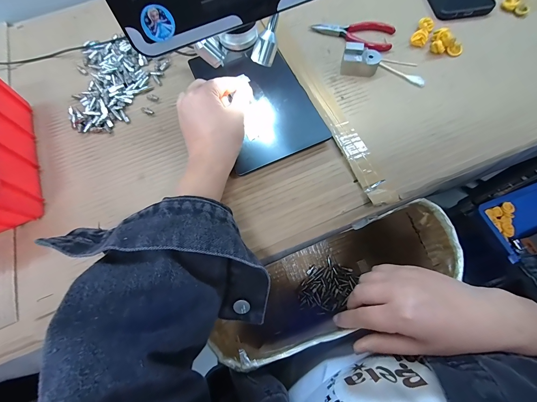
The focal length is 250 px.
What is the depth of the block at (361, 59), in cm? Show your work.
Endpoints: (341, 59), (382, 59)
True span ≈ 5.3 cm
Span in the image = 382 − 341 = 41 px
Depth = focal length × true span / span in the image = 250 × 5.3 / 41 = 32.3 cm
